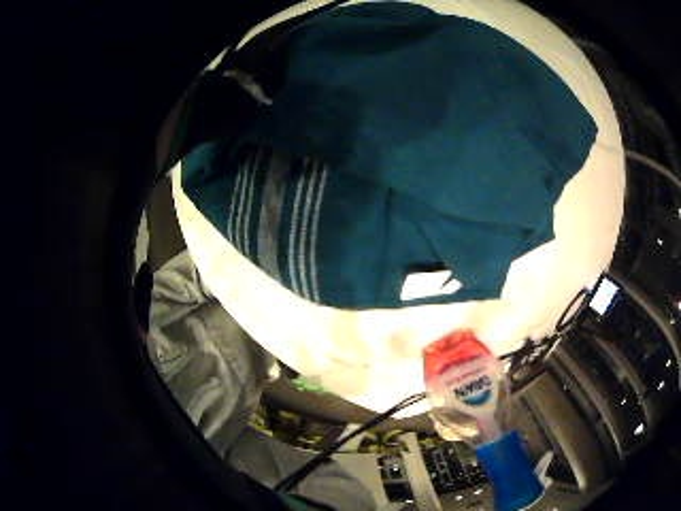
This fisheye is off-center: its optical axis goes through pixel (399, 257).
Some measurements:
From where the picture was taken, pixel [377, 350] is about 21.8 centimeters away.
